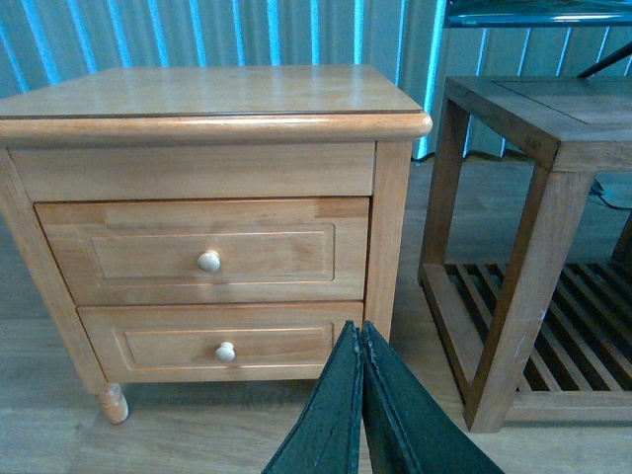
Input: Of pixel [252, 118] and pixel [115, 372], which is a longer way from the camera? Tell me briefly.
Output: Of pixel [252, 118] and pixel [115, 372], the camera is farther from pixel [115, 372].
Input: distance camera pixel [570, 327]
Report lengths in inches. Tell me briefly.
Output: Measured from the camera, pixel [570, 327] is 28.7 inches away.
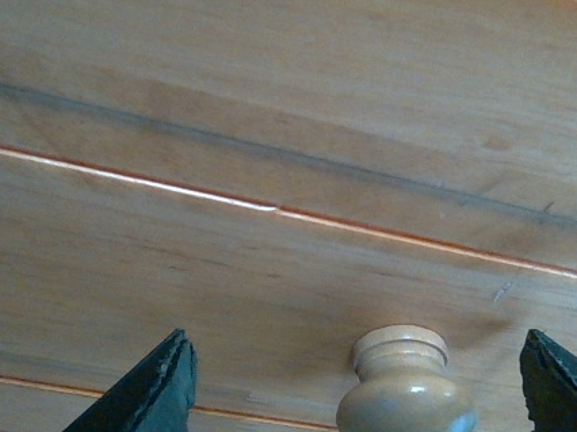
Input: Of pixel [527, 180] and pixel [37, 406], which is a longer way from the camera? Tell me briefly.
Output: Of pixel [527, 180] and pixel [37, 406], the camera is farther from pixel [37, 406].
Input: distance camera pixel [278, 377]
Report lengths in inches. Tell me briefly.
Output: Measured from the camera, pixel [278, 377] is 4.6 inches away.
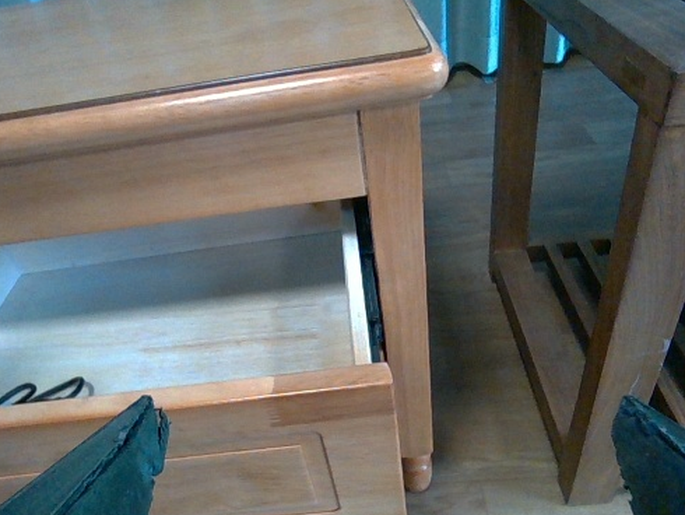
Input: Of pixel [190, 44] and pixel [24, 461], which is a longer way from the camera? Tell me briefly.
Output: Of pixel [190, 44] and pixel [24, 461], the camera is farther from pixel [190, 44].
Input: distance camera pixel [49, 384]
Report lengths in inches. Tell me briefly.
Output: Measured from the camera, pixel [49, 384] is 16.8 inches away.
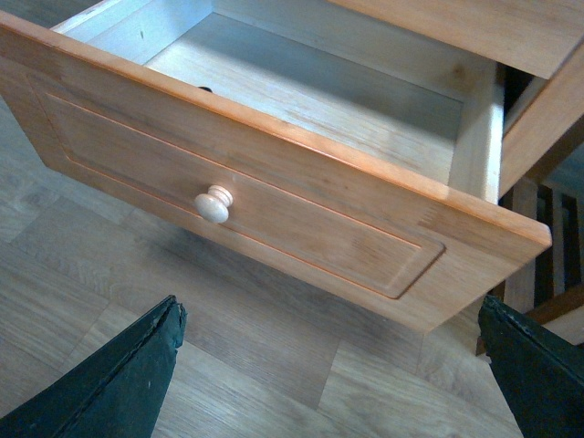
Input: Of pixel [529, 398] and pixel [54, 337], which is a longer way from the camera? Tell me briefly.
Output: Of pixel [529, 398] and pixel [54, 337], the camera is farther from pixel [54, 337].
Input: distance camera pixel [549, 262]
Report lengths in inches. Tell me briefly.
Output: Measured from the camera, pixel [549, 262] is 24.6 inches away.
